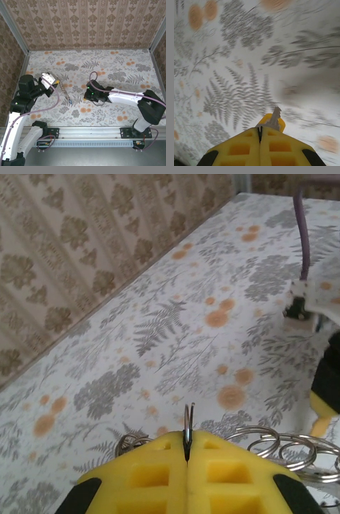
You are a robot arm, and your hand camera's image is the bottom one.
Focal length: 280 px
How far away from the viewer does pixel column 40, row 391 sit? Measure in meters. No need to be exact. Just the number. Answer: 0.55
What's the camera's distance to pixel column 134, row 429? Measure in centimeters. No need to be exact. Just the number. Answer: 43
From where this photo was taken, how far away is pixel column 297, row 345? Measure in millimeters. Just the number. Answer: 441
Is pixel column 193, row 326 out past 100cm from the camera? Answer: No.
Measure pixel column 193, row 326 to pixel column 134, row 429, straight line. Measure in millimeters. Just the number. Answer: 224
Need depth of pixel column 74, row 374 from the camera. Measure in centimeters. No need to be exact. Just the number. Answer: 55
